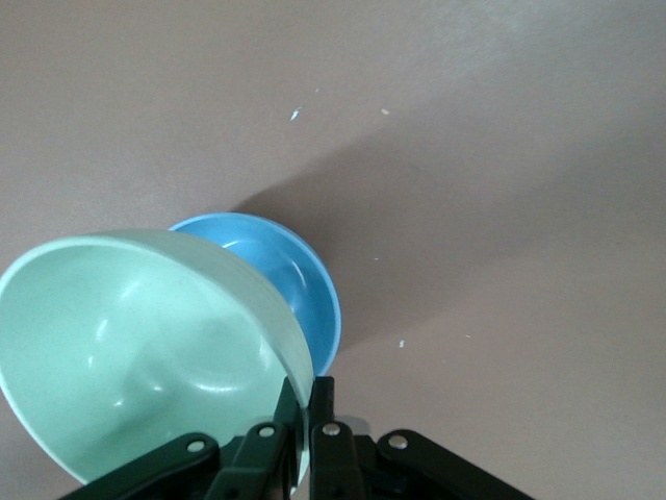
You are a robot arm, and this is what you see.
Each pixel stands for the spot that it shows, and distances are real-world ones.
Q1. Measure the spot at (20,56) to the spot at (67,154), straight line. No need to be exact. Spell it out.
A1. Seven centimetres

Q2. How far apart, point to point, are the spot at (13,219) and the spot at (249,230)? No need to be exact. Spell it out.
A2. Nineteen centimetres

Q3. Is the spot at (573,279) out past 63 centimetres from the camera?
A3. Nope

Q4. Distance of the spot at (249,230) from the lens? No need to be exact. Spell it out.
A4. Twenty-five centimetres

